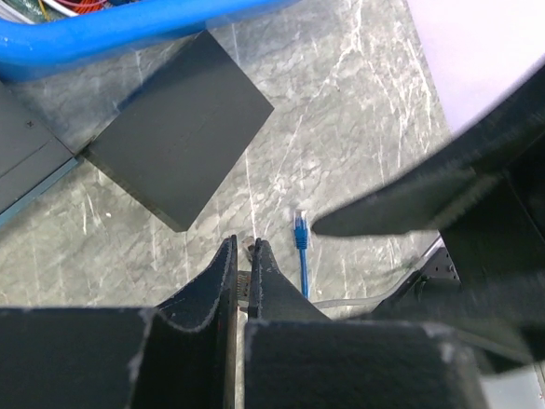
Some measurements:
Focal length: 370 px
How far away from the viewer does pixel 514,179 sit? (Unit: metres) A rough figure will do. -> 0.16
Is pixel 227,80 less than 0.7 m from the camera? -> yes
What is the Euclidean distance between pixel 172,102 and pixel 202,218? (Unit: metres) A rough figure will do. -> 0.11
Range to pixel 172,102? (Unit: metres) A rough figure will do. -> 0.30
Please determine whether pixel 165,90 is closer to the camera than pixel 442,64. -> yes
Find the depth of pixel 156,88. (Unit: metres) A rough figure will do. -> 0.30
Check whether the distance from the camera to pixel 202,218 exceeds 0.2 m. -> yes
